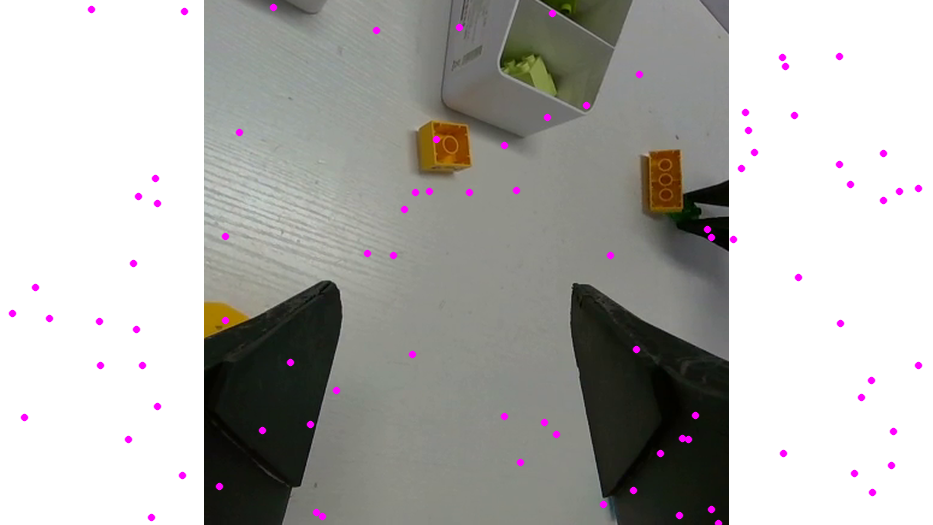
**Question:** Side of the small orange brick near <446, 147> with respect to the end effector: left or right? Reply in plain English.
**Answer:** In the photo, the small orange brick near <446, 147> is found to the left of the gripper.

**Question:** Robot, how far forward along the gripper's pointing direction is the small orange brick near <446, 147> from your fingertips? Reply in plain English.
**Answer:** Along the gripper's pointing direction, the small orange brick near <446, 147> lies ahead of the fingertips by 192 millimetres.

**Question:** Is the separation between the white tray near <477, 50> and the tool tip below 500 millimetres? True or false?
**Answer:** True.

